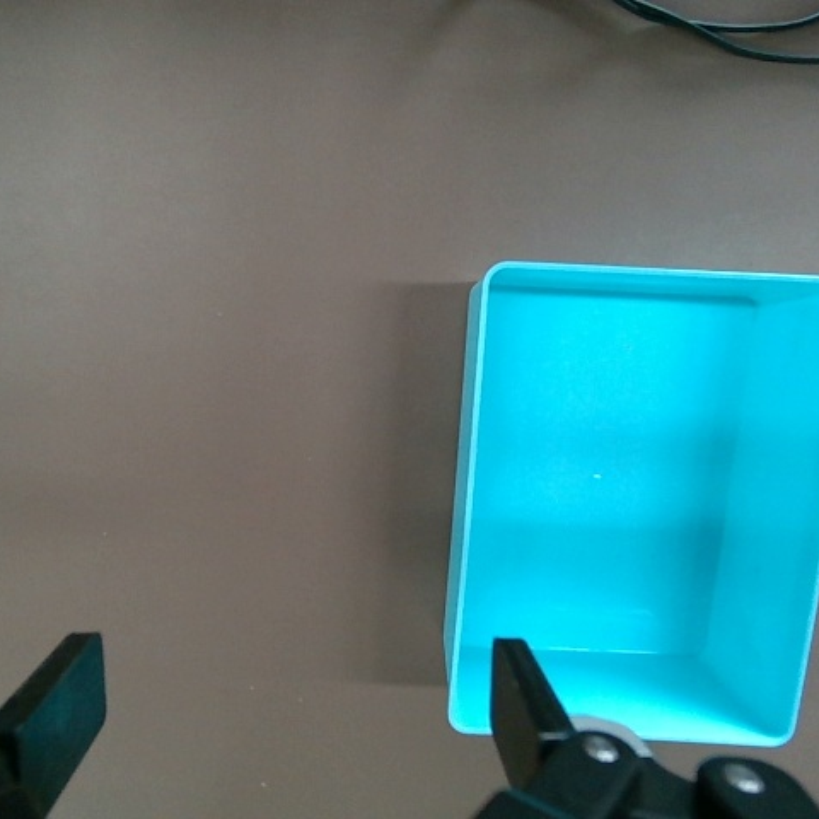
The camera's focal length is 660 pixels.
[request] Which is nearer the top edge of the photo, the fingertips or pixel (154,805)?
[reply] the fingertips
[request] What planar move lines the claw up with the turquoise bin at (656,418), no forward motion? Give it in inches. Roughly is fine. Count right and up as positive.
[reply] [+10, +1]
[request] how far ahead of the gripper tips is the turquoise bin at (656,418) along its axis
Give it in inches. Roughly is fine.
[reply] 14
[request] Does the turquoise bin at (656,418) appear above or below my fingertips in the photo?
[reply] above
